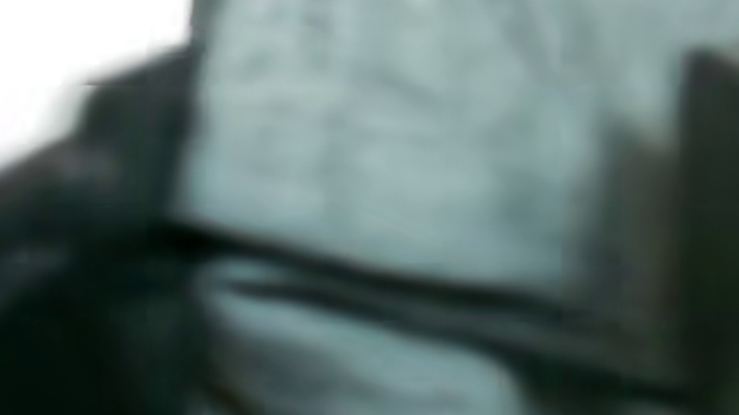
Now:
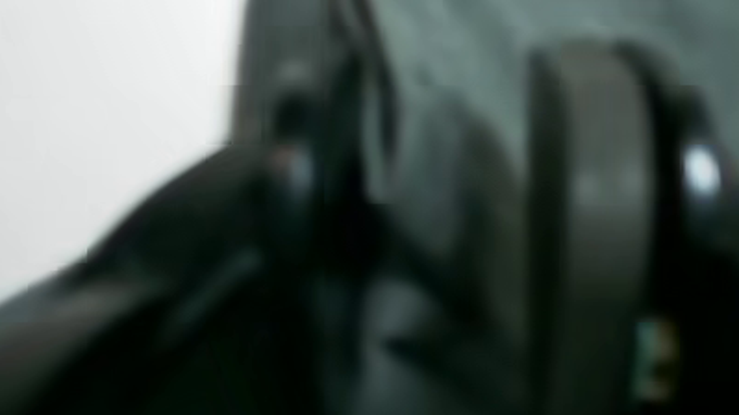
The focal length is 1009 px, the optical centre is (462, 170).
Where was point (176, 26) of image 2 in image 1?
out of view
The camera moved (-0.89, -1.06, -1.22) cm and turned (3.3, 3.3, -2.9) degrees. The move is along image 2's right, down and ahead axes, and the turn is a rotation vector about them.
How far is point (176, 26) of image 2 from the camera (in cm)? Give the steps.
Match in image 1: out of view, so can't triangulate
Depth by eye ≈ 15.6 cm
